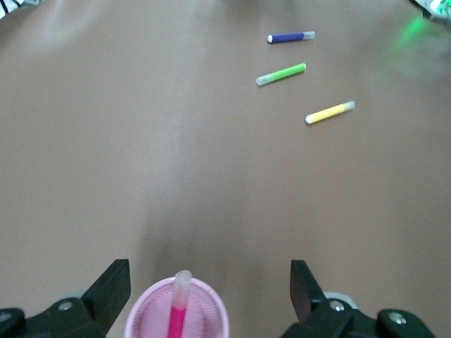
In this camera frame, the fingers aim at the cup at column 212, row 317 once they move down.
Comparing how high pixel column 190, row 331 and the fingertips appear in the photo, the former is lower.
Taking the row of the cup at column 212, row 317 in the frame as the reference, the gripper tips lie above it.
